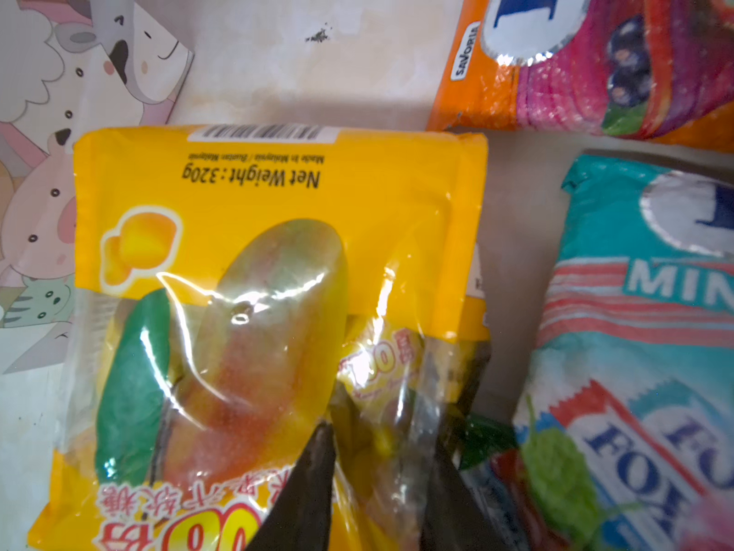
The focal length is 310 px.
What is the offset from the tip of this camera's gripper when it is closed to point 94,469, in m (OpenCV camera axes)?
(-0.087, 0.009, 0.003)

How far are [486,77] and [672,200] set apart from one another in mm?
70

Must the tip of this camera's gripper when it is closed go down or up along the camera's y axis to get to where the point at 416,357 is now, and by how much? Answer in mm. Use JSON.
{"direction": "up", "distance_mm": 28}

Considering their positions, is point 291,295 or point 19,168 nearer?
point 291,295

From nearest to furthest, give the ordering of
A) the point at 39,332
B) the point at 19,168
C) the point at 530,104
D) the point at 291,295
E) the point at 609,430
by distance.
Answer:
the point at 609,430 < the point at 291,295 < the point at 530,104 < the point at 19,168 < the point at 39,332

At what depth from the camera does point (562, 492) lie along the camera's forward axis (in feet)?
0.21

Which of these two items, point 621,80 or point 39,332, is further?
point 39,332

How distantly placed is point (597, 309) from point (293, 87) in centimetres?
17.0

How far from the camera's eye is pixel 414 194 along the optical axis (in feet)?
0.26

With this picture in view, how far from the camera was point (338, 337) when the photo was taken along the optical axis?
8.5 cm

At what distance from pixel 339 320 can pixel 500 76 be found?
0.10 m

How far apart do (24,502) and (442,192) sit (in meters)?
0.32

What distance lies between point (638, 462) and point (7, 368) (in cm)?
28.1

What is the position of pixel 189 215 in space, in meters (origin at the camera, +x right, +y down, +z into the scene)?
(-0.052, -0.017, 0.092)

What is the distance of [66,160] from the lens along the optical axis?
5.88 inches

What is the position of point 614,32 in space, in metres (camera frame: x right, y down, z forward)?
(0.079, -0.072, 0.094)

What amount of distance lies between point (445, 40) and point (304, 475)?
16.9 centimetres

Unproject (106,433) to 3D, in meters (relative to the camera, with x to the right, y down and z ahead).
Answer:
(-0.080, 0.045, 0.098)

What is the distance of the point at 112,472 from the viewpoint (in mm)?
98

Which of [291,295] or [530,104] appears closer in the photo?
[291,295]

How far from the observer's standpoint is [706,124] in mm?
93

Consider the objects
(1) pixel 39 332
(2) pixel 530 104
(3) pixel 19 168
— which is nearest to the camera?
(2) pixel 530 104

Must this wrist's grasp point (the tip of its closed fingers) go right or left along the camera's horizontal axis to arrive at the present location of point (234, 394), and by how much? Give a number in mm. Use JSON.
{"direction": "left", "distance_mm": 40}

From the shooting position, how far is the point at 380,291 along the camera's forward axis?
0.271 feet

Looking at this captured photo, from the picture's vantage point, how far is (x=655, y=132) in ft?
0.33

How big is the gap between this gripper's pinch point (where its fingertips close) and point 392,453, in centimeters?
1.8

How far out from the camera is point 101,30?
0.458ft
